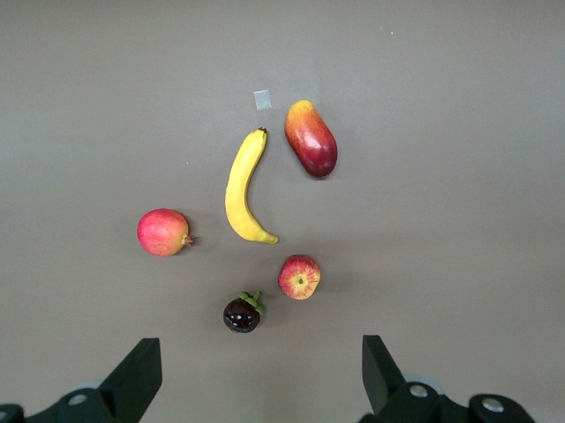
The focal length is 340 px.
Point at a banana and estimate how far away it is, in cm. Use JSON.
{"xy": [243, 187], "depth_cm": 54.5}
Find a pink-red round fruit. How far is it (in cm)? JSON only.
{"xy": [163, 231], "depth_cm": 52.1}
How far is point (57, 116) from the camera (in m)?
0.56
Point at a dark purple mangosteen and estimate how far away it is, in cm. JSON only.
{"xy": [243, 312], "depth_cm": 55.8}
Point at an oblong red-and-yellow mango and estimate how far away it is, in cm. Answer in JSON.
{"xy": [311, 137], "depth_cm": 50.8}
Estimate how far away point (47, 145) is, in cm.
57.0
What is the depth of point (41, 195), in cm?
58.3
